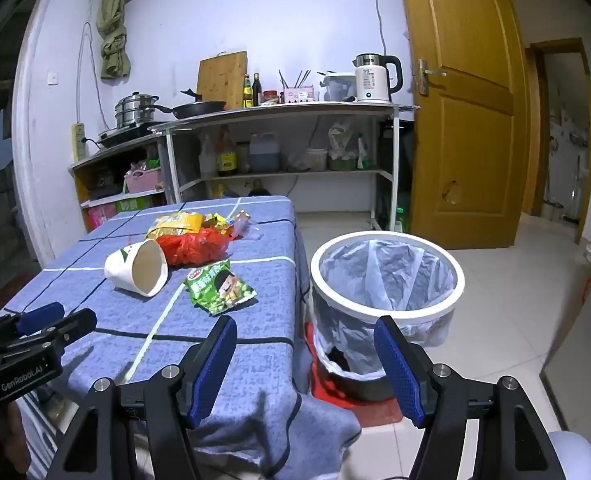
Please verify whether the lens is less than 30 centimeters from the point at x=299, y=407. yes
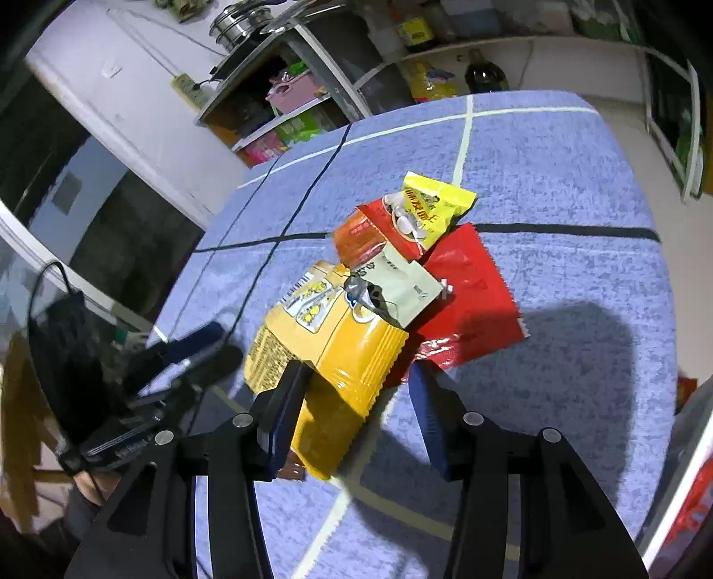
Please verify whether the lens is less than 20 centimeters from the point at x=558, y=266. yes
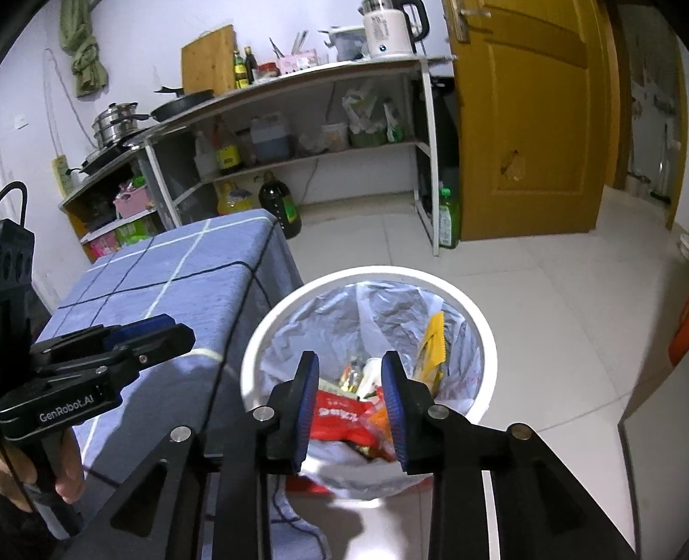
Please verify whether the lens is less than 65 centimeters from the point at x=215, y=145. no
